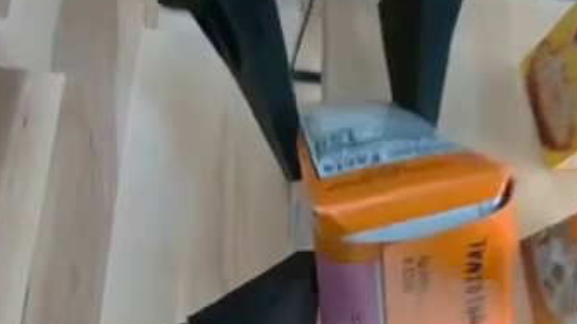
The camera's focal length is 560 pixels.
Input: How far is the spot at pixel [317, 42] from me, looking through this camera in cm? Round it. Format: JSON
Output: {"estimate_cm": 48}
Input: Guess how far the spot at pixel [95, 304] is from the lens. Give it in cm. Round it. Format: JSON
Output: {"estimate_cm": 39}
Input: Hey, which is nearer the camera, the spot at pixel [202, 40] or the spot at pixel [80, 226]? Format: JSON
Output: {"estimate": "spot at pixel [80, 226]"}
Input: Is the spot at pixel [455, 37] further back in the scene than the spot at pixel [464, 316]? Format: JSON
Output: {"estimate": true}
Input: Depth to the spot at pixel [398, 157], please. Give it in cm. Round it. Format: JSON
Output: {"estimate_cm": 11}
